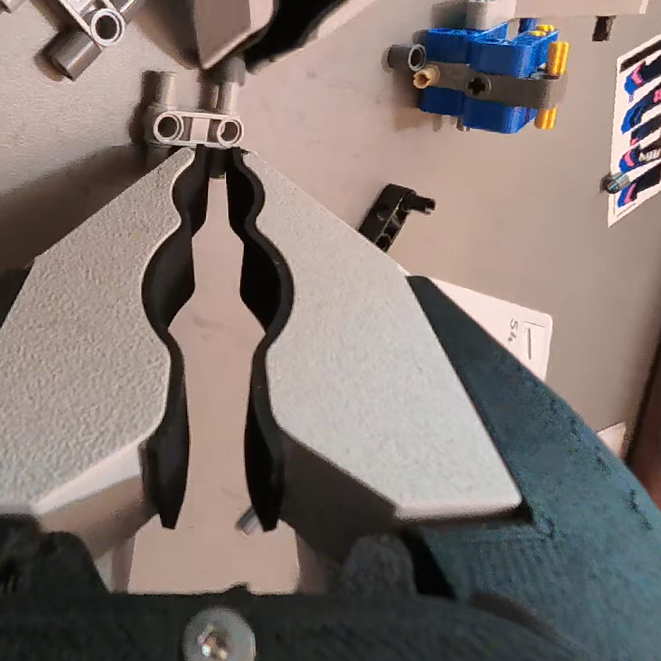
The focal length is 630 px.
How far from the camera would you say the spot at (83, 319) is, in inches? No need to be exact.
3 in

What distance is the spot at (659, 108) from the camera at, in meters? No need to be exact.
0.30 m

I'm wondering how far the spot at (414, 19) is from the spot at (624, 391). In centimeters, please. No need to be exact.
28 cm

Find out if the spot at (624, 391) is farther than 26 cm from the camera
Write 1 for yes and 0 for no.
1

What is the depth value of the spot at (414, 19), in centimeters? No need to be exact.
18 cm

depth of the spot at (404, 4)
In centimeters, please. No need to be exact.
17 cm

